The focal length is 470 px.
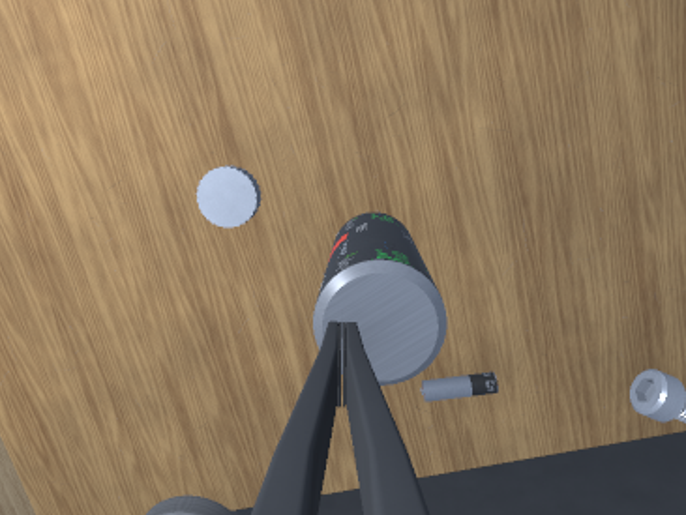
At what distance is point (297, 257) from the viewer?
0.316 meters

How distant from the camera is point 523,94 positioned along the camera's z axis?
28.5cm

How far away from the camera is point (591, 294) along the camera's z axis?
31.3 centimetres

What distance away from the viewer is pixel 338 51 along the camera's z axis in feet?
0.932

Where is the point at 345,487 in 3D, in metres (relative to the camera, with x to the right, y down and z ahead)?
(0.003, 0.174, 0.358)

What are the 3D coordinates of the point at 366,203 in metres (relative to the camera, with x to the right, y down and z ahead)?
(0.016, -0.036, 0.306)

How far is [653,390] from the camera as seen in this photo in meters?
0.315

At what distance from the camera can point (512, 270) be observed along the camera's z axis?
31.2 cm

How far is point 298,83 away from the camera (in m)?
0.290

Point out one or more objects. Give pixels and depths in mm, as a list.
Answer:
- bolt [673,403]: 296 mm
- cap [229,195]: 295 mm
- can [383,296]: 180 mm
- battery [460,386]: 319 mm

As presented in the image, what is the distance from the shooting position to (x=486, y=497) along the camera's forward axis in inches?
29.54
